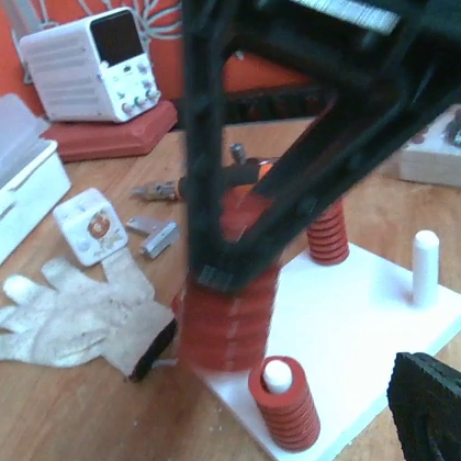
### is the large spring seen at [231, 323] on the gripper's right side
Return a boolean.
True

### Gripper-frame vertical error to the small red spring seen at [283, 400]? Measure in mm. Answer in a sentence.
In the end effector's frame, the vertical correction needed to align with the small red spring seen at [283, 400] is 94 mm down.

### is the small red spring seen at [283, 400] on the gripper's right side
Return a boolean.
True

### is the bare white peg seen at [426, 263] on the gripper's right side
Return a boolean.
True

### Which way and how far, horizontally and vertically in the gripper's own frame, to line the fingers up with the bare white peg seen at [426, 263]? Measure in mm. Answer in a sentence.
To line the gripper up with the bare white peg seen at [426, 263] in its own frame, it should move 143 mm right and 58 mm down.

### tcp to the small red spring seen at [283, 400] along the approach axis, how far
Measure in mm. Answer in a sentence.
Only counting the approach direction, the small red spring seen at [283, 400] is forward of the fingertip plane by 78 mm.

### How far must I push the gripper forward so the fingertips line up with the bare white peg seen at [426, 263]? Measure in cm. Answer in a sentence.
For the fingertips to be even with the bare white peg seen at [426, 263], the arm must advance 14.6 cm.

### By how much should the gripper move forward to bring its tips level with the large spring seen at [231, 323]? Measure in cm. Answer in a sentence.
Looking down the gripper's axis, the fingertips are behind the large spring seen at [231, 323] by 2.6 cm.

